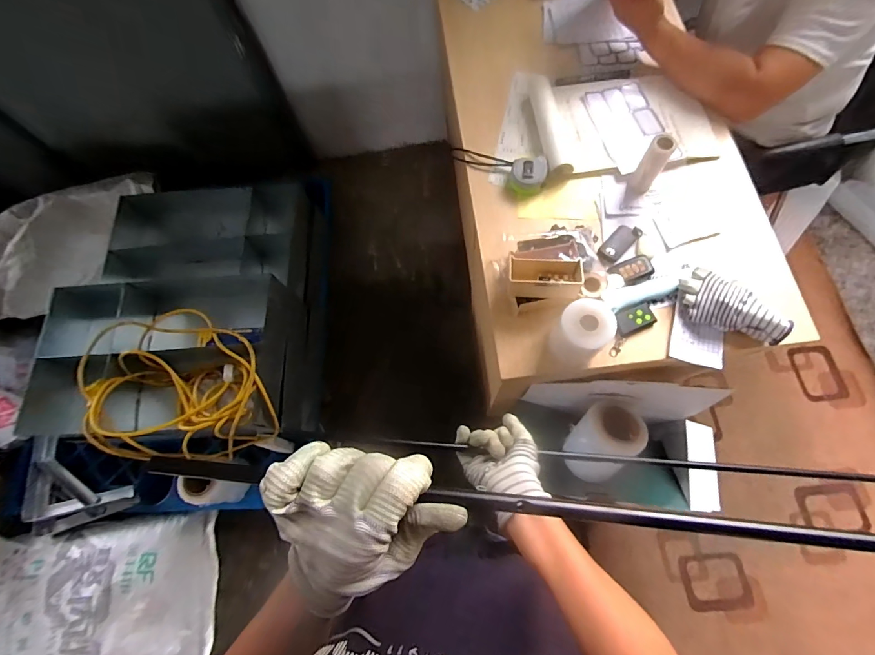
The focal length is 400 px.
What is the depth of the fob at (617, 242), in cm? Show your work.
Opposite edges: (637, 227), (604, 262)
Actual size ≈ 8.3 cm
Apparent size = √((637 - 604)² + (262 - 227)²) = 48 px
Depth = focal length · actual size / apparent size = 400 · 8.3 / 48 = 69.2 cm
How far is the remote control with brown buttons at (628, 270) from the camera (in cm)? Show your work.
Opposite edges: (610, 274), (650, 258)
Actual size ≈ 7.2 cm
Apparent size = √((650 - 610)² + (274 - 258)²) = 43 px
Depth = focal length · actual size / apparent size = 400 · 7.2 / 43 = 67.0 cm
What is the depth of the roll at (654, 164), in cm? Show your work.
Opposite edges: (669, 134), (633, 194)
Actual size ≈ 11.7 cm
Apparent size = √((669 - 633)² + (194 - 134)²) = 70 px
Depth = focal length · actual size / apparent size = 400 · 11.7 / 70 = 66.9 cm
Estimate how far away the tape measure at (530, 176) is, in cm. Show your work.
Opposite edges: (508, 176), (547, 176)
Actual size ≈ 7.1 cm
Apparent size = 547 - 508 = 39 px
Depth = focal length · actual size / apparent size = 400 · 7.1 / 39 = 72.8 cm
